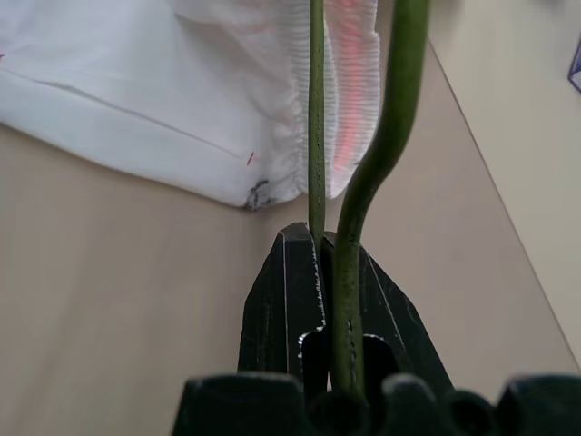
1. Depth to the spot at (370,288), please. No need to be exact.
Around 7 cm.
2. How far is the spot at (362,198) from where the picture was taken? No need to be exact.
Around 6 cm.
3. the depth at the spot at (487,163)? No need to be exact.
Around 32 cm.
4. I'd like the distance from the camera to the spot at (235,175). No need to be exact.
Around 20 cm.
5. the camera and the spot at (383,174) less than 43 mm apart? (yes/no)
No.
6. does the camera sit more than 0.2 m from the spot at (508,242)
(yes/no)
Yes.
